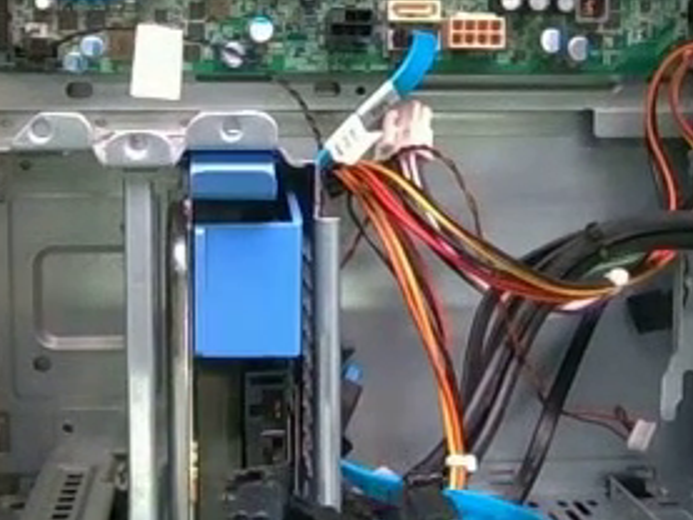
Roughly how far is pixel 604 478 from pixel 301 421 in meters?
0.202

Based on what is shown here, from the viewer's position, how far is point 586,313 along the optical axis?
0.370m

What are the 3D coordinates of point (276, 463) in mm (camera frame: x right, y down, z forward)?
(-15, 41, 207)

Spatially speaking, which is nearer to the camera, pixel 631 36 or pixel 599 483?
pixel 631 36

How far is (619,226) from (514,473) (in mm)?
108

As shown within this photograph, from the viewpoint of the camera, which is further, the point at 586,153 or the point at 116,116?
the point at 586,153

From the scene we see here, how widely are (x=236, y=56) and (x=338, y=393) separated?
14.9 cm

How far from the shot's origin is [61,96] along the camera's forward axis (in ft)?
1.059

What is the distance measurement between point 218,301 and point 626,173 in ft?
0.695

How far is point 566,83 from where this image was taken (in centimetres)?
34.8

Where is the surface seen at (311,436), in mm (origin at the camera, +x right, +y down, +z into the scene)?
(-8, 37, 212)

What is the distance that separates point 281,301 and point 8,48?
6.76 inches

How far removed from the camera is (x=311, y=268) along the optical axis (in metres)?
0.209

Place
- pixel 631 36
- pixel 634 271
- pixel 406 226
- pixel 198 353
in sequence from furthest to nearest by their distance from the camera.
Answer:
pixel 631 36 → pixel 634 271 → pixel 406 226 → pixel 198 353

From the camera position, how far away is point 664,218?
29.7cm

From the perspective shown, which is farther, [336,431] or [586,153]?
[586,153]

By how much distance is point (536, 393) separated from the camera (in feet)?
1.214

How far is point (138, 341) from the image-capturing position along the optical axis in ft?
0.649

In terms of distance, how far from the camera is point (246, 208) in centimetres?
19.5

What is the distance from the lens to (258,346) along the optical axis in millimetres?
196

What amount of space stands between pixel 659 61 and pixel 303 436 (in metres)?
0.203

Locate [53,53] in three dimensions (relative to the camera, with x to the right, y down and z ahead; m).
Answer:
(-0.096, -0.067, 0.312)

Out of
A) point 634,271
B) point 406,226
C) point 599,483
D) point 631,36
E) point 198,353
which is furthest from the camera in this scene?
point 599,483
